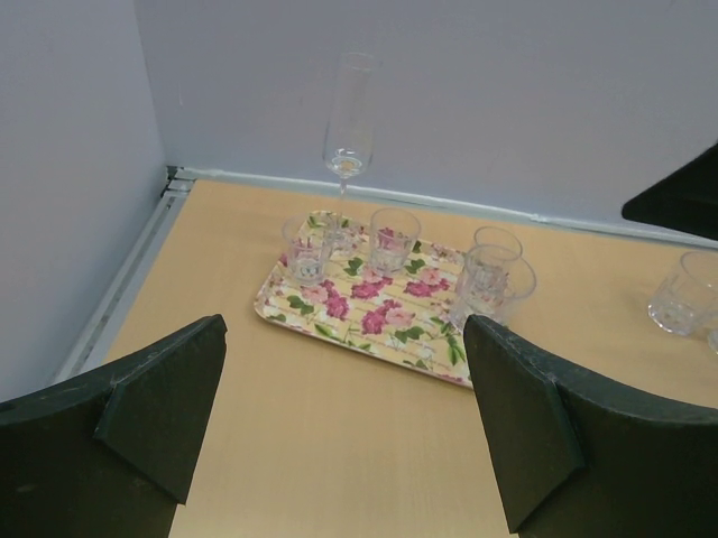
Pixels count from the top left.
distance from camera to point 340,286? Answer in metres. about 0.555 metres
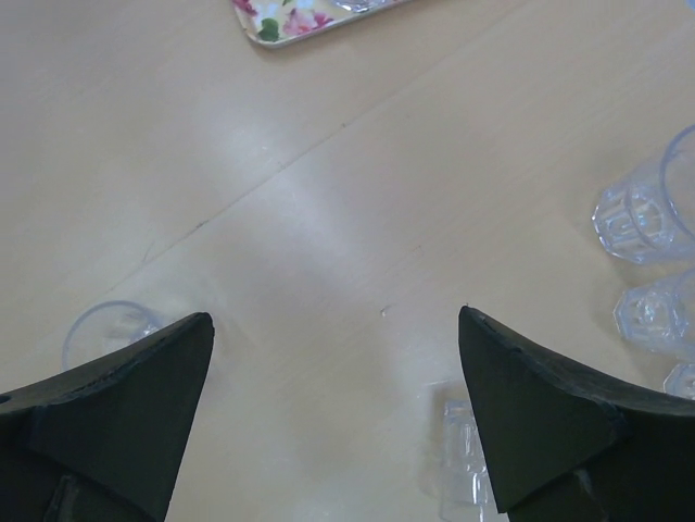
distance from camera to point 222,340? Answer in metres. about 0.325 metres
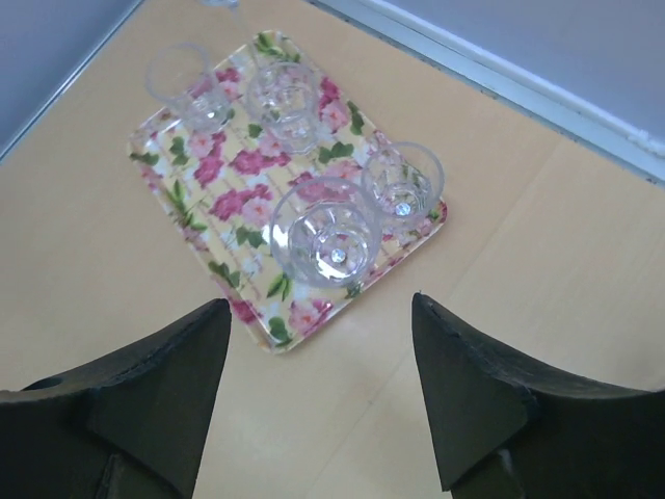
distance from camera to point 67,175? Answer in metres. about 0.464 metres
